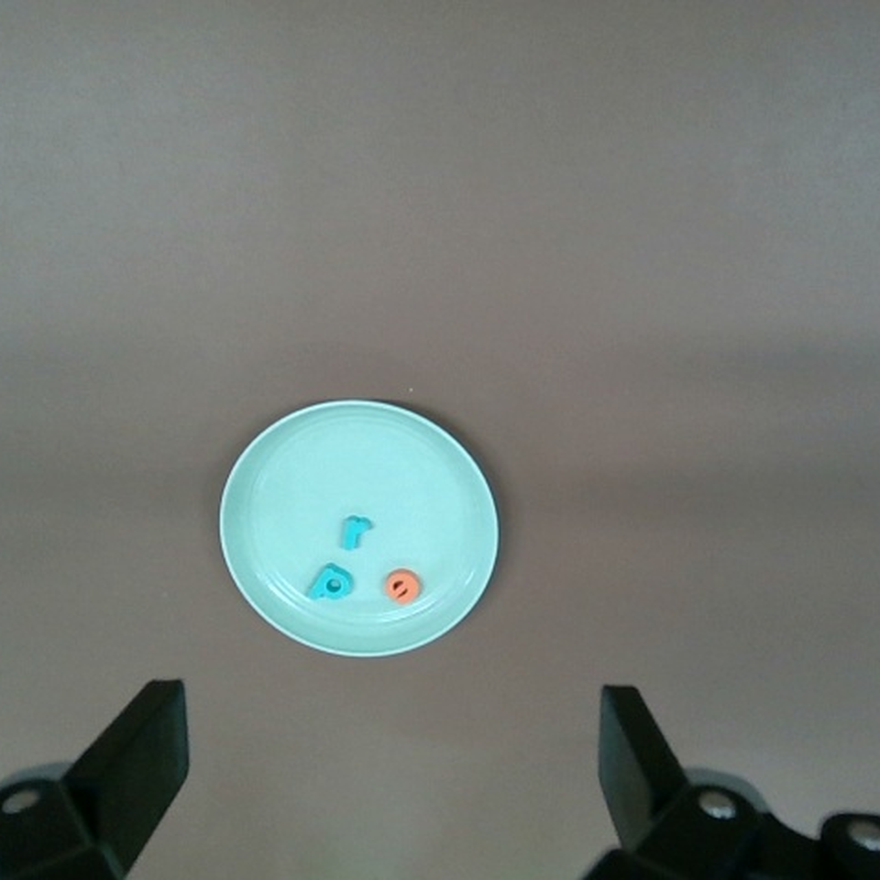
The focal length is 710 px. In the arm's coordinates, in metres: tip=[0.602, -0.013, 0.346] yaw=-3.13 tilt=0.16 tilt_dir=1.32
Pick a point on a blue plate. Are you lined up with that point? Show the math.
Blue plate: at (354, 494)
Where the gripper would land: (445, 395)
Gap right in the image: about -0.067 m
Gap up in the image: about -0.071 m
Image right, in the arm's axes = (cos(yaw), sin(yaw)) = (cos(-3.13), sin(-3.13)) = (-1.000, -0.012)
Image up, in the arm's axes = (-sin(yaw), cos(yaw)) = (0.012, -1.000)
Move = gap right * image right + gap up * image up = -0.067 * (-1.000, -0.012) + (-0.071) * (0.012, -1.000) = (0.066, 0.072) m
Goal = tip + move = (0.602, -0.013) + (0.066, 0.072) = (0.668, 0.059) m
Distance to move = sqrt(0.066^2 + 0.072^2) = 0.098 m
Lined up (within 0.02 m)? 0.098 >= 0.02, so no
